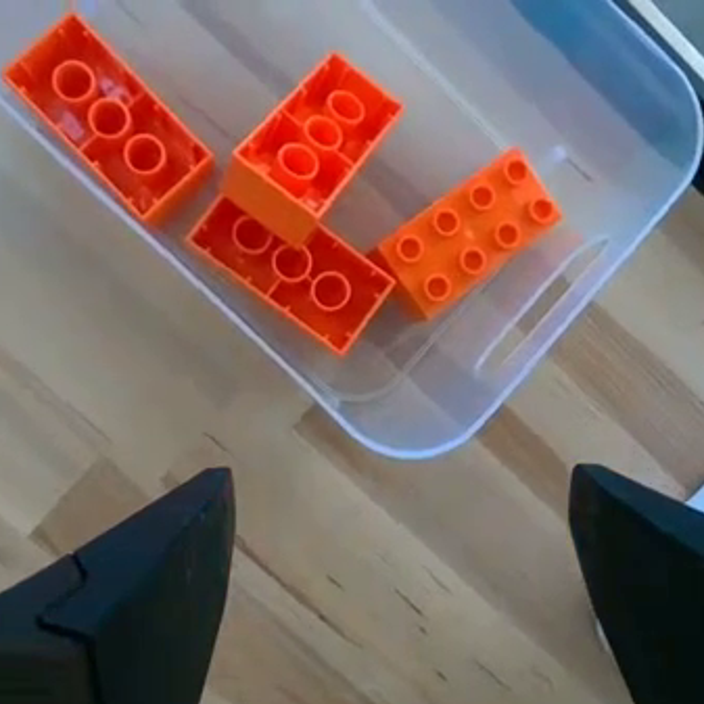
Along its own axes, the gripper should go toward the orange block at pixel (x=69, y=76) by four inches left and three inches up.
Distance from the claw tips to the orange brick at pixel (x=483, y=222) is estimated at six inches.
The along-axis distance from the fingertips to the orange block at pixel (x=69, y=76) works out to six inches.
